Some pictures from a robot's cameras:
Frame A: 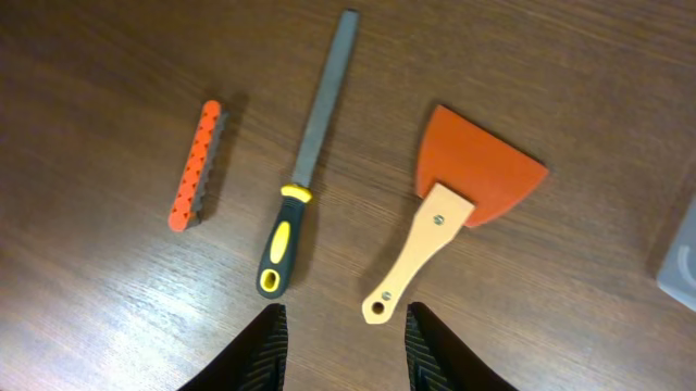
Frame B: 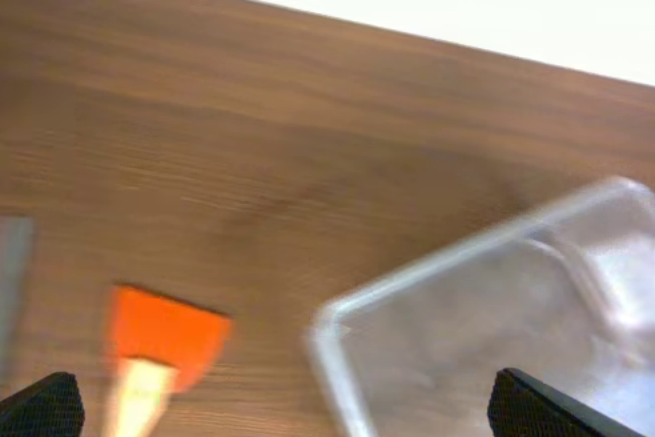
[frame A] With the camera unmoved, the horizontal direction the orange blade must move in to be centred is left.
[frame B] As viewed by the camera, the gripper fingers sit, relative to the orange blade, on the right.
